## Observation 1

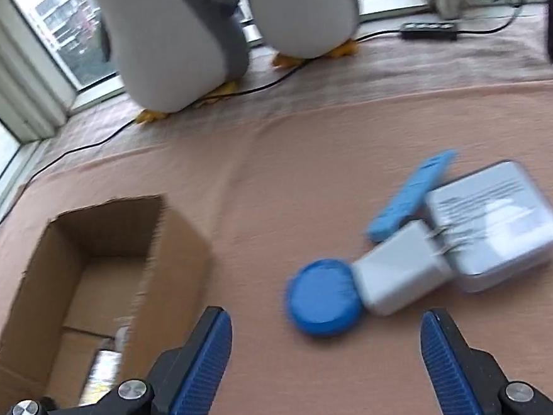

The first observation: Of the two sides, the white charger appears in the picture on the right.
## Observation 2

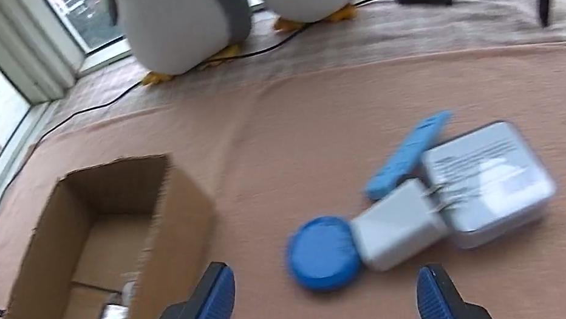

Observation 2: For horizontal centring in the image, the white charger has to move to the left.
